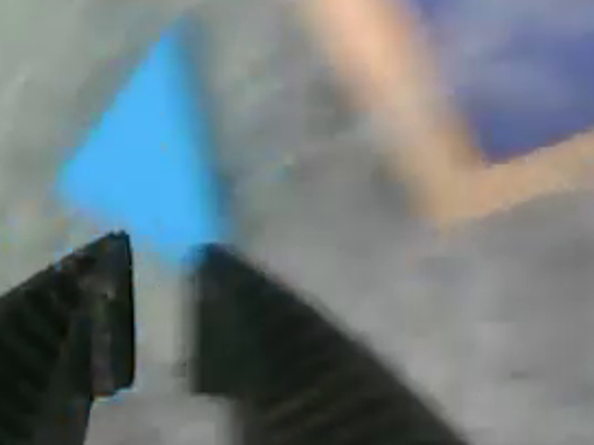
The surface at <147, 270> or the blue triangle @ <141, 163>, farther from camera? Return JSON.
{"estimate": "surface at <147, 270>"}
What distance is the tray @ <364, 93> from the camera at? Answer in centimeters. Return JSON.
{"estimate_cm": 14.5}
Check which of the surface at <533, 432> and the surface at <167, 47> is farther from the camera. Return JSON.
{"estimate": "surface at <533, 432>"}
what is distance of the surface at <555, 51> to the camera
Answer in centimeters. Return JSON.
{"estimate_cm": 14.3}
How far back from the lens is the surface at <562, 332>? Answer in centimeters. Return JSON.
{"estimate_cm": 18.7}
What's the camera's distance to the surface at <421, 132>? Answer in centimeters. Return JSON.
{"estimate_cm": 15.2}
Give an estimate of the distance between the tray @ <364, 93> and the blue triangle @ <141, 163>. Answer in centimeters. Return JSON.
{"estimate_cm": 3.6}
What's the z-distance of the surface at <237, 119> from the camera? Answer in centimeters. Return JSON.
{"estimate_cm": 15.7}
